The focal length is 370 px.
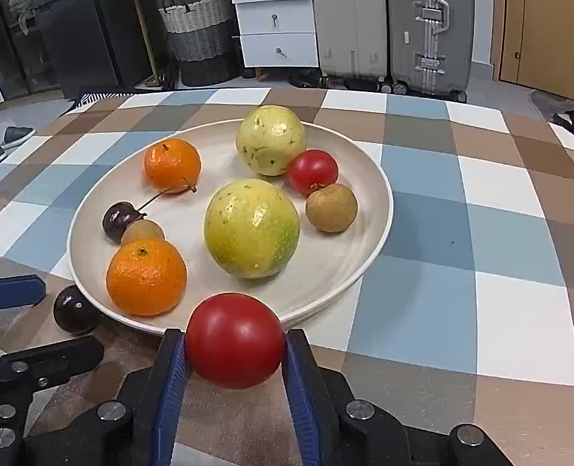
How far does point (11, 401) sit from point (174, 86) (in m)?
2.059

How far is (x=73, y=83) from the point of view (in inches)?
78.98

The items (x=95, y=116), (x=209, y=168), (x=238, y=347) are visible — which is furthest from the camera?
(x=95, y=116)

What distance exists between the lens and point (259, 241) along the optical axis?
0.182 meters

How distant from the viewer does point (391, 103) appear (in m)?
0.394

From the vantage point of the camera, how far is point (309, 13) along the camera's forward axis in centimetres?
149.6

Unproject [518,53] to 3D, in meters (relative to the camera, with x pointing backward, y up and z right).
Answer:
(-1.715, 1.068, 1.421)

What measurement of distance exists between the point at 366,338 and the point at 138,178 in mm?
213

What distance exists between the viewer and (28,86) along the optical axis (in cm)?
228.0

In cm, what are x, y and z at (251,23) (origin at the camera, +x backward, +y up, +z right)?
(-159.4, 101.4, -13.8)

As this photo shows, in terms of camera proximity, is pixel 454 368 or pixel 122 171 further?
pixel 122 171

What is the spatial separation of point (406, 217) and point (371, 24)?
1542 mm

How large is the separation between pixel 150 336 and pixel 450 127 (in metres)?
0.335

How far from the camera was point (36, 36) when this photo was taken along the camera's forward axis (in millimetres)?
1946

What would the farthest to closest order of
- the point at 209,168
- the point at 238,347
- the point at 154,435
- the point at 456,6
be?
the point at 456,6, the point at 209,168, the point at 238,347, the point at 154,435

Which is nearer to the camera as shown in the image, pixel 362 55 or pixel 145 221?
pixel 145 221

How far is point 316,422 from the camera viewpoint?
0.075m

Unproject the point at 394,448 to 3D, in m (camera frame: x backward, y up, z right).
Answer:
(-0.064, -0.043, 0.023)

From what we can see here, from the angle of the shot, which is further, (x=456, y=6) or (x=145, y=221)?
(x=456, y=6)

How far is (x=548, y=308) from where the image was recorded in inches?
7.27

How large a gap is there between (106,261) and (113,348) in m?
0.066

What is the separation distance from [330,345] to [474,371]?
79mm

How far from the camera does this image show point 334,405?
8.1 cm
